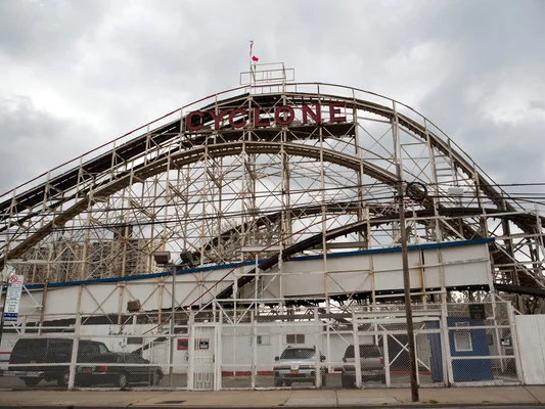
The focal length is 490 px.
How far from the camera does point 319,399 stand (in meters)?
14.2

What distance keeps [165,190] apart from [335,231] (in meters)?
10.9

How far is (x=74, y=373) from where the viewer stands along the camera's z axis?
1763 centimetres

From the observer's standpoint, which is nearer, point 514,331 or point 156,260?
point 514,331

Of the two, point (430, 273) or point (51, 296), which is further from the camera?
point (51, 296)

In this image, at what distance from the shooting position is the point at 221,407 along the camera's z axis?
1334 centimetres

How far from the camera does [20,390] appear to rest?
1792 cm

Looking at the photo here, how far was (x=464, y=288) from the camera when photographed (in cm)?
2467

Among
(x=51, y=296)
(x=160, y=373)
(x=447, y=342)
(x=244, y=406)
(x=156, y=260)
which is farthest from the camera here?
(x=51, y=296)

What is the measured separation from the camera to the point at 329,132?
30191mm

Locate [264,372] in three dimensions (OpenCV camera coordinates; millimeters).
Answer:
(-406, 8422, 24590)

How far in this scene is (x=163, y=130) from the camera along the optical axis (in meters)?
31.4

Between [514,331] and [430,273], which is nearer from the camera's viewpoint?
[514,331]

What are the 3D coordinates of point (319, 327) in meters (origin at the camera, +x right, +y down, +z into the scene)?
(1.61, 4.22, 16.77)

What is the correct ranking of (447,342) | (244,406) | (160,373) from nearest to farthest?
(244,406), (447,342), (160,373)

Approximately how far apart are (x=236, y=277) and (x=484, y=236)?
13.1m

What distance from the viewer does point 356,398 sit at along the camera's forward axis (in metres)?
14.2

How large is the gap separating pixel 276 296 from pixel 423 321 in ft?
33.7

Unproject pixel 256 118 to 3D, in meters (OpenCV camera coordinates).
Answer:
(-1.00, -5.30, 30.10)

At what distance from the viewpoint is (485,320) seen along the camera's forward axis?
57.7ft

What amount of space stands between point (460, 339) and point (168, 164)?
19.7 meters

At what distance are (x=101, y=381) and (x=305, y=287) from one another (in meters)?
11.1

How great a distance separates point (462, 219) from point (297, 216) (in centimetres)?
981
